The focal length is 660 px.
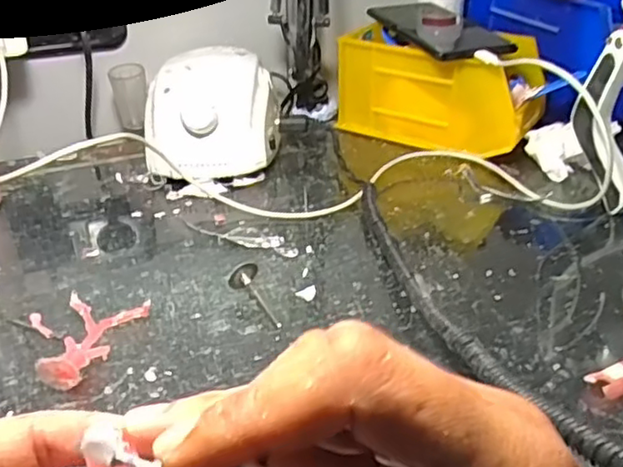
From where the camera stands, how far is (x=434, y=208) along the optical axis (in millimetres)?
499

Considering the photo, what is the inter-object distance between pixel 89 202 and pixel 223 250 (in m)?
0.13

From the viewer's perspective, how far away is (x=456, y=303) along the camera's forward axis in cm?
40.0

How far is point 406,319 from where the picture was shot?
1.267ft

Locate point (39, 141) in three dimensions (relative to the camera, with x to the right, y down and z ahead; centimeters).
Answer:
(-24.9, -8.4, 60.2)

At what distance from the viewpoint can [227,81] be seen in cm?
53.5

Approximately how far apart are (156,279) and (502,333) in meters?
0.21

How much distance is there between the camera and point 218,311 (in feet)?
1.28

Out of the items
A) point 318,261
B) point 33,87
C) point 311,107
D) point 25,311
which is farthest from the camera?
point 311,107

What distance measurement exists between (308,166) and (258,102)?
0.230 feet

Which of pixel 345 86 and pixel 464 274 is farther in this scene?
pixel 345 86

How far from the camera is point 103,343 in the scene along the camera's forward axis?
36.6 cm

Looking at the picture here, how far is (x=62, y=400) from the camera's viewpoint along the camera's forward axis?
1.080ft

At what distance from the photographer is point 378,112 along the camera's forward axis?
598 mm

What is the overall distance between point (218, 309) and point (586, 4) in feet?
1.37

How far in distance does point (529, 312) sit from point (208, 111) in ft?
0.92

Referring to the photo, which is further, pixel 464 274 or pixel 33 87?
pixel 33 87

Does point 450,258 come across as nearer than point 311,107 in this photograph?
Yes

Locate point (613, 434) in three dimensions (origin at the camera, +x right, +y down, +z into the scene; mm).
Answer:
(144, 95, 313)

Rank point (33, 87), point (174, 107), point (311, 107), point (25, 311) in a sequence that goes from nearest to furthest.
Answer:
point (25, 311) < point (174, 107) < point (33, 87) < point (311, 107)

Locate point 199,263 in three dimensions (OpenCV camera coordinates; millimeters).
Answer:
(-74, 20, 437)

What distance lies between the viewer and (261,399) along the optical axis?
13.4 cm
